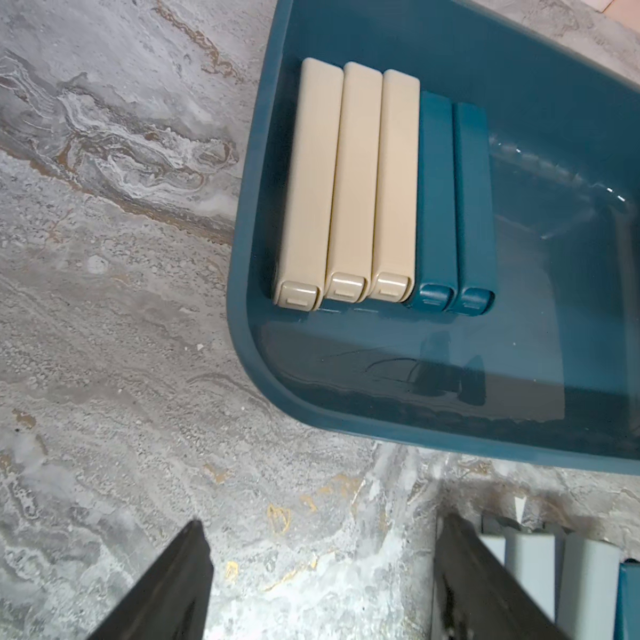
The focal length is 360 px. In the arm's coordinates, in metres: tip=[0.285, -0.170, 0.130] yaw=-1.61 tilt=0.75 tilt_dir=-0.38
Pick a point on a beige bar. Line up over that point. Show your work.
Beige bar: at (299, 281)
Spot straight below the gripper: (264, 469)
Offset right in the image ≈ 0.009 m
Offset up in the image ≈ 0.094 m
Image right, in the arm's axes = (cos(yaw), sin(yaw)) = (cos(-1.61), sin(-1.61)) = (-0.039, -0.999)
Image up, in the arm's axes = (-sin(yaw), cos(yaw)) = (0.999, -0.039)
Move = offset right × image right + offset up × image up = 0.009 × (-0.039, -0.999) + 0.094 × (0.999, -0.039) = (0.094, -0.013) m
New position = tip + move = (0.285, -0.170) + (0.094, -0.013) = (0.379, -0.183) m
Distance to move = √(0.094² + (-0.013)²) = 0.095 m
Already lined up (within 0.02 m)? 0.095 ≥ 0.02, so no
